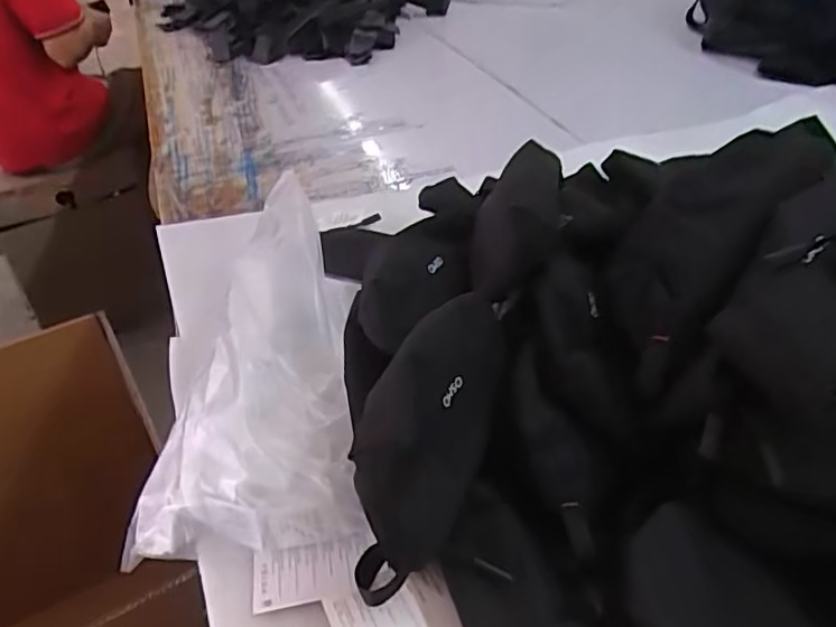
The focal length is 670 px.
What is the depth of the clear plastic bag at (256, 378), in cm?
55.0
